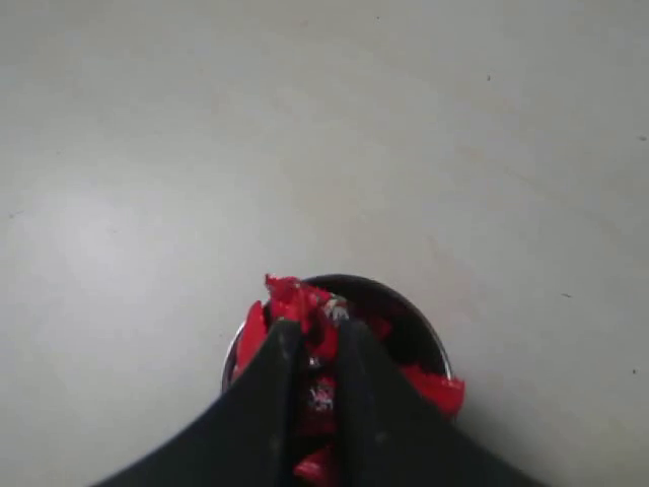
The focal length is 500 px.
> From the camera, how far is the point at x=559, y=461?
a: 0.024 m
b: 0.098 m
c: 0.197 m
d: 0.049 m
c: 0.197 m
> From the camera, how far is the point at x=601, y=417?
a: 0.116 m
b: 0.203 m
b: 0.203 m
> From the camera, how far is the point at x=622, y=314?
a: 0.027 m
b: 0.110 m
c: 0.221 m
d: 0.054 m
c: 0.221 m
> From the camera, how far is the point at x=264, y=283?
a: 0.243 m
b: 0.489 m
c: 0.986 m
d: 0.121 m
a: 0.243 m
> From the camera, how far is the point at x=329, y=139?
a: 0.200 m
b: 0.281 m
b: 0.281 m
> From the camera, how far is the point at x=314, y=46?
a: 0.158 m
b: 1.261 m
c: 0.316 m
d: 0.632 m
c: 0.316 m
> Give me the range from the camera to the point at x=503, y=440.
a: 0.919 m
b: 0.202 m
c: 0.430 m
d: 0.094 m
b: 0.202 m
